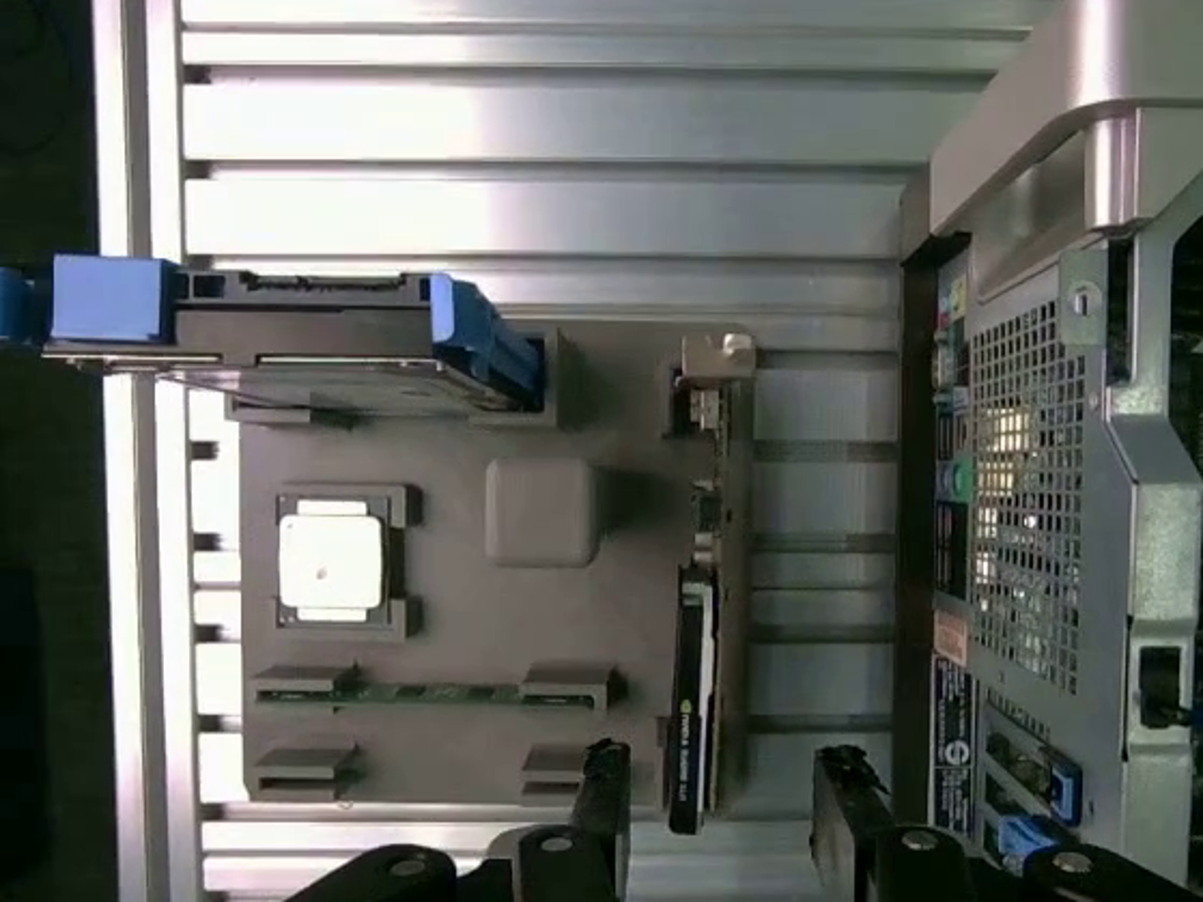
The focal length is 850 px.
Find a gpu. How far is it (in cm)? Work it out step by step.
Location: (694, 683)
Edge pixels: (683, 834), (703, 570)
Size in pixels = √((703 - 683)² + (834 - 570)²) = 265 px
Physical size ≈ 9.3 cm
Distance = focal length · physical size / size in pixels = 850 · 9.3 / 265 = 29.8 cm
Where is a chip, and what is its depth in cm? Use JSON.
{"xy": [336, 560], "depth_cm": 34.4}
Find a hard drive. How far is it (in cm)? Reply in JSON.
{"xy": [302, 334], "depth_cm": 20.8}
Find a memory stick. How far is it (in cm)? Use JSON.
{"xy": [431, 692], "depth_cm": 35.0}
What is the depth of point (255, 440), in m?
0.356
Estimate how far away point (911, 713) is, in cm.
35.7
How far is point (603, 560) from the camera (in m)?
0.362
